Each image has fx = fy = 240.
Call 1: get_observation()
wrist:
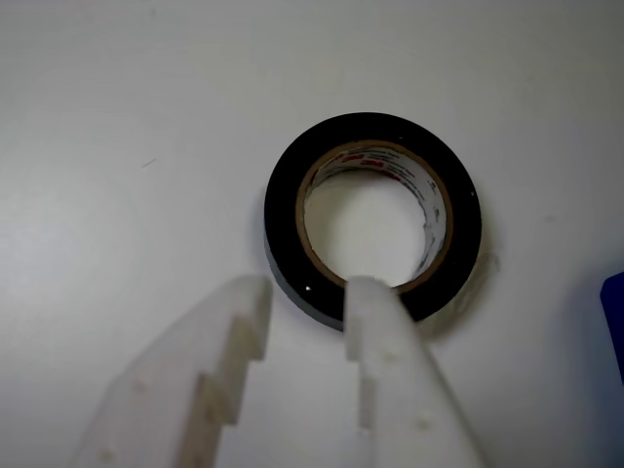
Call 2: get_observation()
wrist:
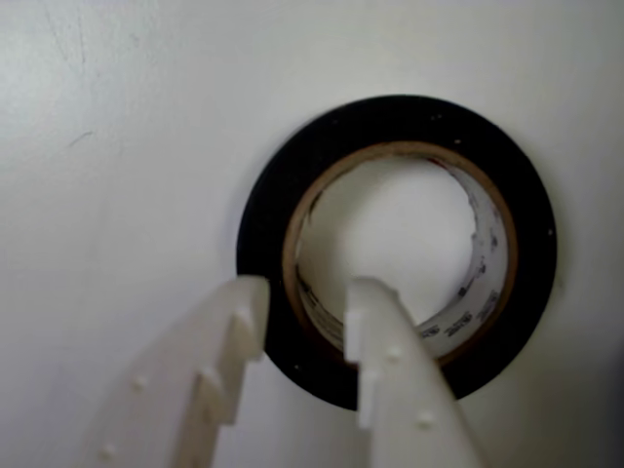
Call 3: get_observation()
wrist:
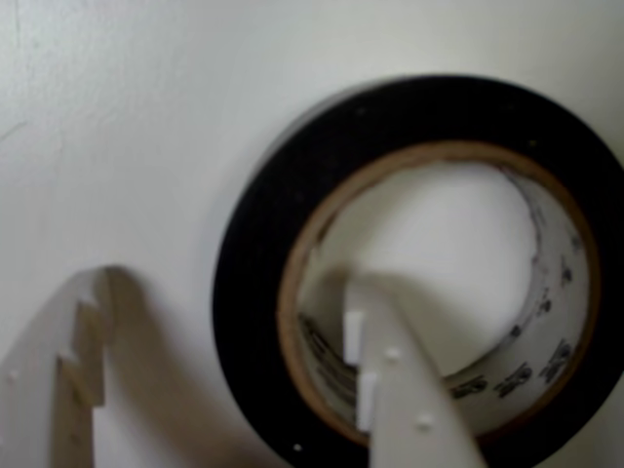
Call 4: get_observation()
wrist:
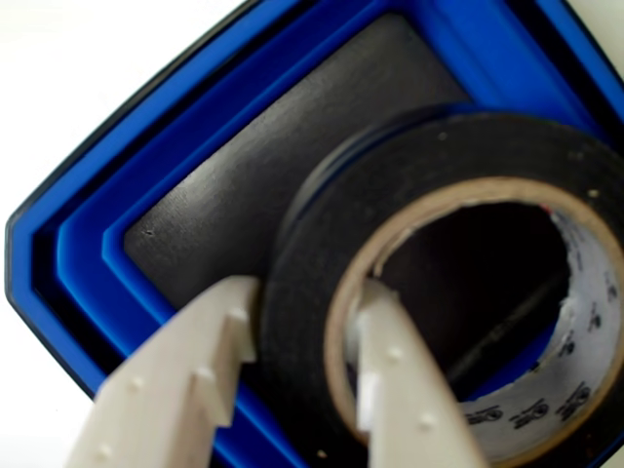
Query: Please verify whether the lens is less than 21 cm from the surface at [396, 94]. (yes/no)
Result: Yes.
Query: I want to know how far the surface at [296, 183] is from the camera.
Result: ~13.7 cm.
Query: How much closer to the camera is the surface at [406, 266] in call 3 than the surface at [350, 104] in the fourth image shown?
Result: 2.3 cm.
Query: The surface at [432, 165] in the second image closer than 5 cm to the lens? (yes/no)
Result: No.
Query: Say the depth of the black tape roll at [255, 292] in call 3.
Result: ~9.1 cm.
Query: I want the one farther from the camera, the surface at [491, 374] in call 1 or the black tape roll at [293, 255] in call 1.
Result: The surface at [491, 374] in call 1.
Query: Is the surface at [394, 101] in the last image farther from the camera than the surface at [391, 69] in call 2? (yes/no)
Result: Yes.
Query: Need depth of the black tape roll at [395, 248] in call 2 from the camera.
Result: ~11.9 cm.
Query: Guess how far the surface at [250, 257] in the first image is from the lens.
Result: ~15.1 cm.
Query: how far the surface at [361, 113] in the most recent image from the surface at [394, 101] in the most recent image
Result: ~2.0 cm.
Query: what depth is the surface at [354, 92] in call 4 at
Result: ~13.3 cm.
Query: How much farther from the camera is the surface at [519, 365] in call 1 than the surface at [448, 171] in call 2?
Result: 4.3 cm.
